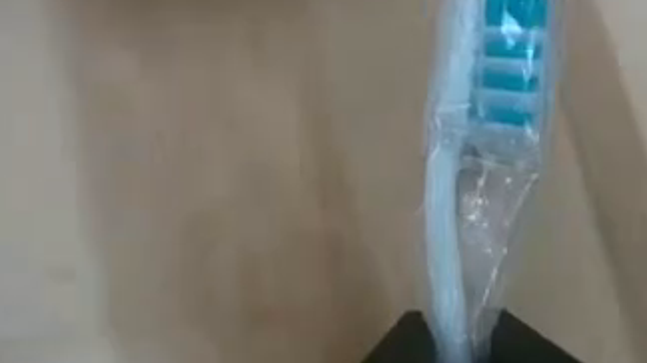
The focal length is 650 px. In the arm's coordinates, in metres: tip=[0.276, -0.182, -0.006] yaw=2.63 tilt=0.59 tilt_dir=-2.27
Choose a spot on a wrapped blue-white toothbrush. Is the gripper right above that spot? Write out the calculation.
Wrapped blue-white toothbrush: pixel (480, 118)
Going straight down, the gripper lands at: (440, 341)
Offset right in the image ≈ 0.004 m
Offset up in the image ≈ 0.038 m
Image right, in the arm's axes = (cos(yaw), sin(yaw)) = (cos(2.63), sin(2.63)) = (-0.872, 0.490)
Image up, in the arm's axes = (-sin(yaw), cos(yaw)) = (-0.490, -0.872)
Move = offset right × image right + offset up × image up = 0.004 × (-0.872, 0.490) + 0.038 × (-0.490, -0.872) = (-0.022, -0.031) m
New position = tip + move = (0.276, -0.182) + (-0.022, -0.031) = (0.254, -0.213) m
Distance to move = √((-0.022)² + (-0.031)²) = 0.038 m
Lined up (within 0.02 m)? 0.038 ≥ 0.02, so no
